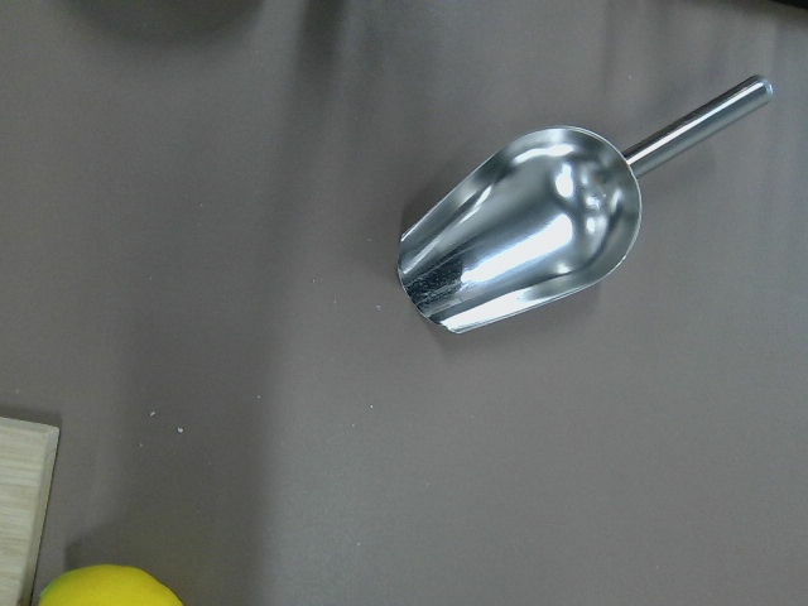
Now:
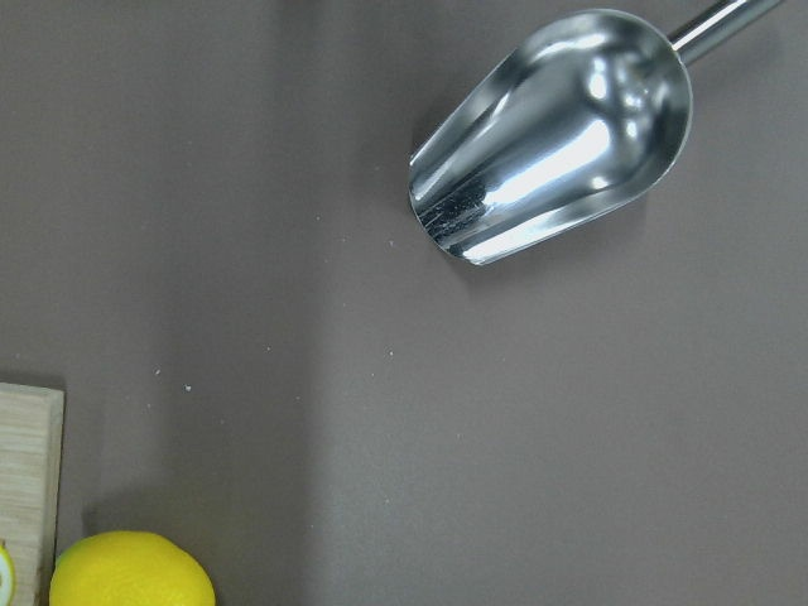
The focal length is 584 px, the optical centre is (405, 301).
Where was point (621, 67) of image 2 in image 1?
[584, 173]
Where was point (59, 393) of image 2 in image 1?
[56, 430]
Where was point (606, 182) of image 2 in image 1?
[568, 268]
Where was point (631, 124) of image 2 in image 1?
[591, 220]
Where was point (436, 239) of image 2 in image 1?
[418, 306]
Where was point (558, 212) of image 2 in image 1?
[526, 291]
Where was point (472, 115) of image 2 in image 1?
[458, 202]
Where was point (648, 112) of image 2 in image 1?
[605, 212]
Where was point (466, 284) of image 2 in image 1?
[443, 349]
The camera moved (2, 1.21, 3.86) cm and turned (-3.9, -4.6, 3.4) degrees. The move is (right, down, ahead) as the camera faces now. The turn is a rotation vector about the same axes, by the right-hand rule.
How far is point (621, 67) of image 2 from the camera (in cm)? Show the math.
In image 1: (584, 173)
Lens distortion: small
With the camera's turn undone = (584, 173) rotated by (3.9, 4.6, -3.4) degrees = (631, 114)
Parallax in y = 114 - 67 = 47 px
Pixels from centre = 114 - 301 = -187 px
Depth = (focal length * move down - pixels from centre * move ahead) / parallax = (584 * 1.21 - (-187) * 3.86) / 47 = (706.64 - (-721.82)) / 47 = 1428.46 / 47 = 30.4 cm
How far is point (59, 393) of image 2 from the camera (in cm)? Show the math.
In image 1: (56, 430)
Lens distortion: small
With the camera's turn undone = (56, 430) rotated by (3.9, 4.6, -3.4) degrees = (127, 402)
Parallax in x = 127 - 59 = 68 px
Pixels from centre = 127 - 405 = -278 px
Depth = (focal length * move right - pixels from centre * move ahead) / parallax = (584 * 2 - (-278) * 3.86) / 68 = (1168 - (-1073.08)) / 68 = 2241.08 / 68 = 33.0 cm
